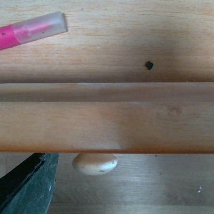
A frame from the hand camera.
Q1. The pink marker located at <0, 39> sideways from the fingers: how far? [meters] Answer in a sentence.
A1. The horizontal offset in the image from the tool tip to the pink marker located at <0, 39> is 0.097m to the left.

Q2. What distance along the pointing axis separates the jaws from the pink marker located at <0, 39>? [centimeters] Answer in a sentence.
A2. The approach depth from the fingertips to the pink marker located at <0, 39> is about 8.0cm.

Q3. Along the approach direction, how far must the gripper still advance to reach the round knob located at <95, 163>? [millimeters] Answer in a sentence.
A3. Measured along the approach axis, the fingertips are short of the round knob located at <95, 163> by 12mm.

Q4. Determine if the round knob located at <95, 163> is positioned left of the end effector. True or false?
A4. True.

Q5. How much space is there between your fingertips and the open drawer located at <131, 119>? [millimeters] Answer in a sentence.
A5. The distance separating the open drawer located at <131, 119> from the fingertips is 37mm.

